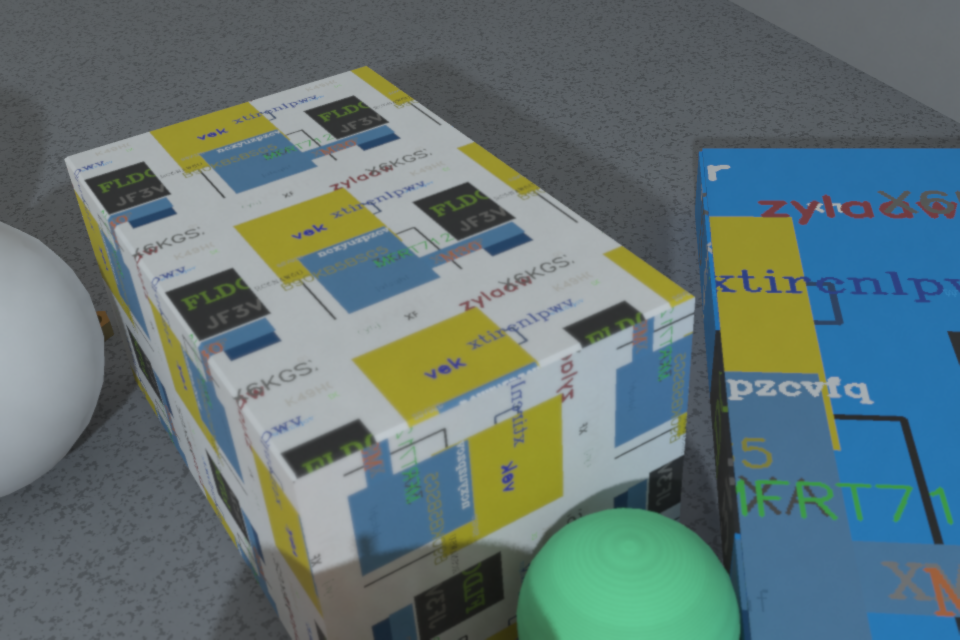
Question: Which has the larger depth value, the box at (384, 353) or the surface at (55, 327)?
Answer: The surface at (55, 327).

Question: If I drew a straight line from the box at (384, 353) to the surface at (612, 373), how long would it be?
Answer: 41 millimetres.

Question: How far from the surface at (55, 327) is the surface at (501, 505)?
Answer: 108 millimetres.

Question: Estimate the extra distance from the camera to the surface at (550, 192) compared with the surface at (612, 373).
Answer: 165 millimetres.

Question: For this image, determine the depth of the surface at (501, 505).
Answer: 198 millimetres.

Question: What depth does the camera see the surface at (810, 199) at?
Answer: 307 millimetres.

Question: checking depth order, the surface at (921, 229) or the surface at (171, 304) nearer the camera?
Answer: The surface at (171, 304).

